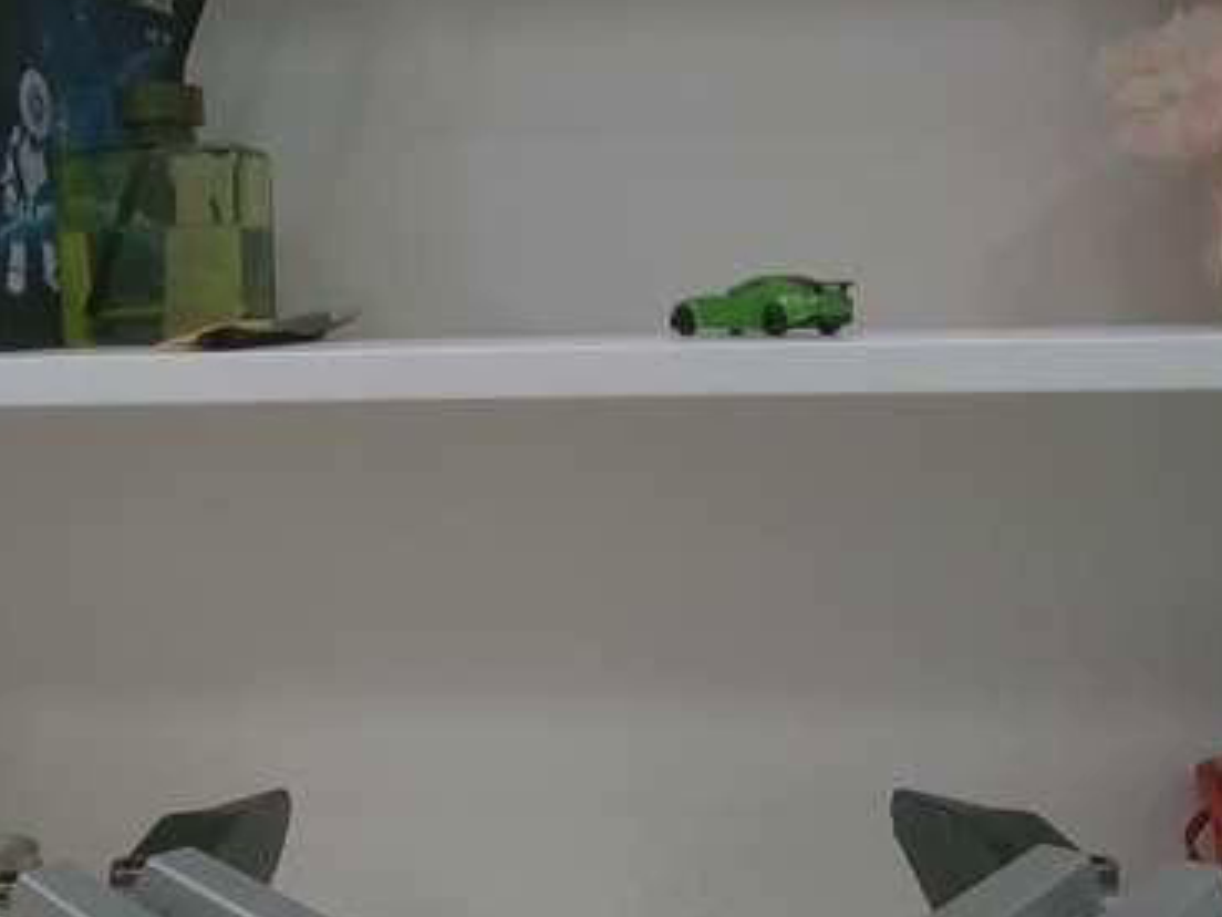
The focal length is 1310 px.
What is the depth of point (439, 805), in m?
0.758
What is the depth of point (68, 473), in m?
0.749
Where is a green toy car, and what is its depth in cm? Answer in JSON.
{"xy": [775, 307], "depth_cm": 52.6}
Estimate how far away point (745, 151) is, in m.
0.680
